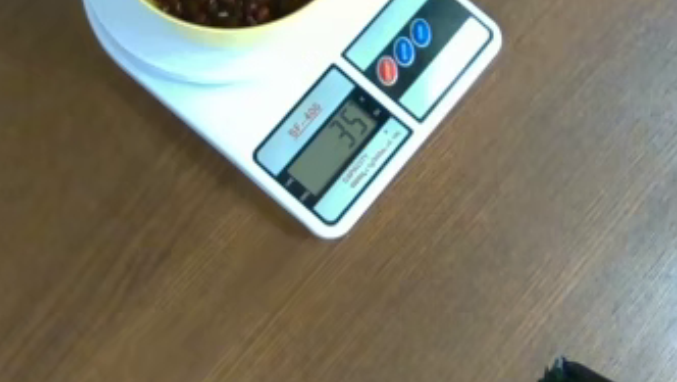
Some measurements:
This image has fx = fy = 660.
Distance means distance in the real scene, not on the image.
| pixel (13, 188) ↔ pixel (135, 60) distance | 9.9 cm |
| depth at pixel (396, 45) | 36.1 cm |
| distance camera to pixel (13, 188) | 34.3 cm |
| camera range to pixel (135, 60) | 33.9 cm |
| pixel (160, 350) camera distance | 33.3 cm |
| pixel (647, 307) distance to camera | 36.6 cm |
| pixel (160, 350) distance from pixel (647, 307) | 25.0 cm |
